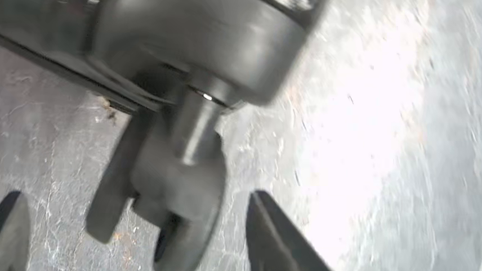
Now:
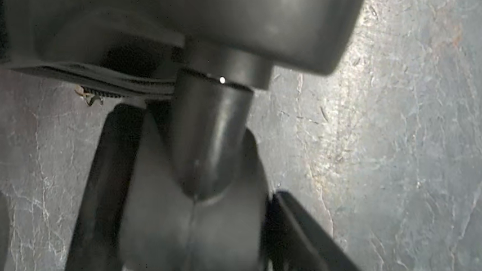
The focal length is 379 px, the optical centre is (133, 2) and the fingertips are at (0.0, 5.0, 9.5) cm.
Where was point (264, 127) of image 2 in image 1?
[244, 178]
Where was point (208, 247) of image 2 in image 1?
[184, 188]
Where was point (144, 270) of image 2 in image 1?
[144, 191]
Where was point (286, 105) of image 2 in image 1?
[266, 164]
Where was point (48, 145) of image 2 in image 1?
[61, 154]
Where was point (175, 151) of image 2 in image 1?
[172, 132]
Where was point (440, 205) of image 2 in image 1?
out of view
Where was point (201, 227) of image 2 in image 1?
[182, 176]
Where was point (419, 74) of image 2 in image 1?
[384, 161]
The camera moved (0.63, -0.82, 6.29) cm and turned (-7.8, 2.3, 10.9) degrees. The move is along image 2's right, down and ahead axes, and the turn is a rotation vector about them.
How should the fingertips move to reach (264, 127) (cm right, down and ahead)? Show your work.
Match in image 1: (244, 178)
Lens distortion: small, but non-square pixels can throw off triangulation
Estimated depth: about 26.4 cm
Right of the camera: about 9.2 cm
Down from the camera: about 8.2 cm
From the fingertips = (right, down, depth) - fingertips = (9.2, 8.2, 26.4) - (0.0, 5.0, 9.5) = (9.2, 3.2, 16.9) cm
Between the fingers? no
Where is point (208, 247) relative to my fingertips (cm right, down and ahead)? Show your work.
Match in image 1: (184, 188)
Lens distortion: small
Without the rotation = (184, 188) rotated by (7.8, -2.3, -10.9) degrees = (194, 116)
Shift in y = 116 - 247 = -131 px
Pixels from centre = 116 - 2 = 114 px
Depth = (focal length * move down - pixels from centre * move ahead) / shift = (379 * (-0.82) - 114 * 6.29) / (-131) = (-310.78 - 717.06) / (-131) = -1027.84 / (-131) = 7.8 cm
Right of the camera: about 1.6 cm
Down from the camera: about 4.8 cm
From the fingertips = (right, down, depth) - fingertips = (1.6, 4.8, 7.8) - (0.0, 5.0, 9.5) = (1.6, -0.2, -1.7) cm
Between the fingers? yes
